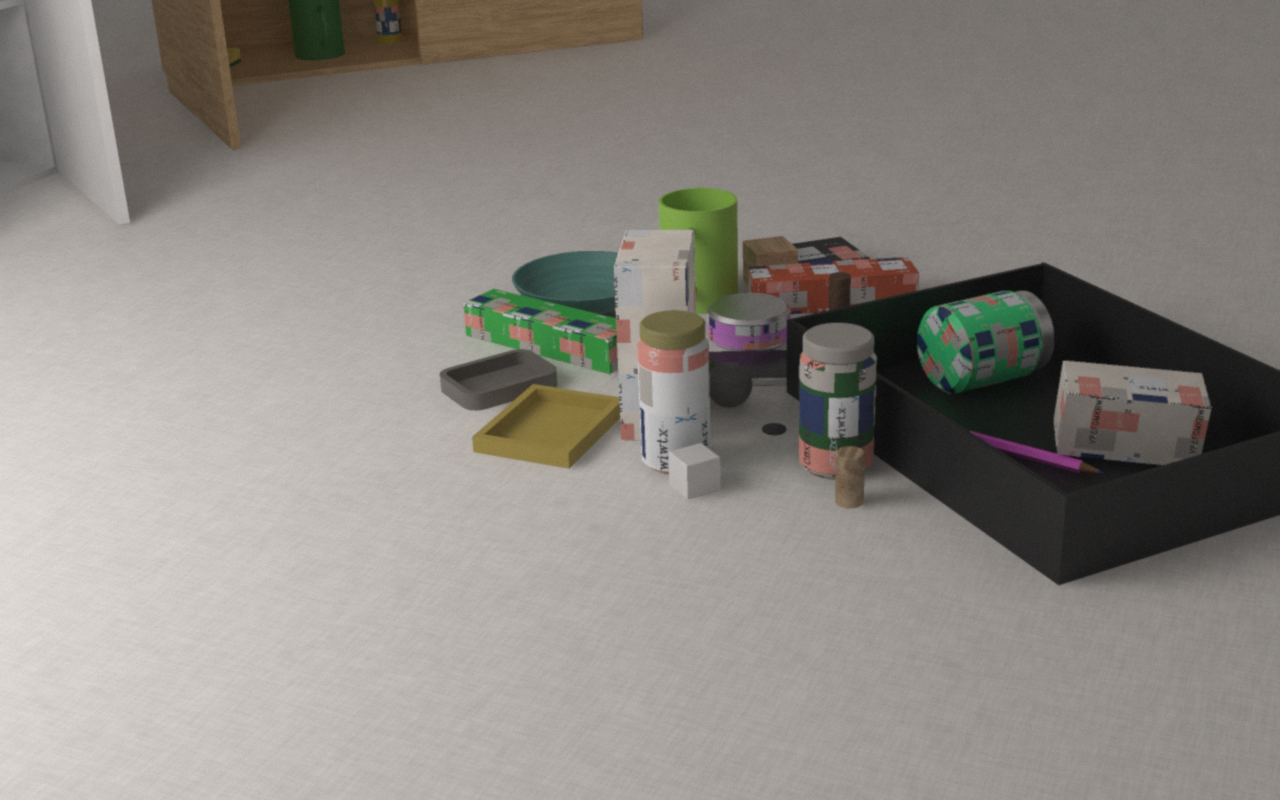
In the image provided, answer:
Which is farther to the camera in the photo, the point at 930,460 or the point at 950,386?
the point at 950,386

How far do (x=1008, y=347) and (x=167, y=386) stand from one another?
2.680ft

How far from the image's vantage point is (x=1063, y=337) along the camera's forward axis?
1603mm

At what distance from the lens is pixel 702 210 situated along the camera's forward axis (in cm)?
175.3

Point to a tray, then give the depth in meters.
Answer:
(496, 379), 1.572 meters

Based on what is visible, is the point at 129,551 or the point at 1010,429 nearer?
the point at 129,551

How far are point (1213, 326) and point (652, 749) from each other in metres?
0.89

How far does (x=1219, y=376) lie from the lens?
1.42m

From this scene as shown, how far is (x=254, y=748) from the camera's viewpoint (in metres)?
1.05

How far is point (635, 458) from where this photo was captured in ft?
4.64

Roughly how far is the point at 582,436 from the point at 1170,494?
1.638ft

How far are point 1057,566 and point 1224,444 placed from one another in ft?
0.96

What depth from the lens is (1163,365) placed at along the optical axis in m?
1.48

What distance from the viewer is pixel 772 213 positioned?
2.02 metres

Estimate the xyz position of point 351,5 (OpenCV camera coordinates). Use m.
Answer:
(-0.534, -0.730, 2.966)

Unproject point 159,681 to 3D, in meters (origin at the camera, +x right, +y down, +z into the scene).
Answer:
(-0.337, 0.198, 1.126)

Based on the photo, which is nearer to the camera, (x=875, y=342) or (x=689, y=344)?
(x=689, y=344)

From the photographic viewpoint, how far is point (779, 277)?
5.578 ft
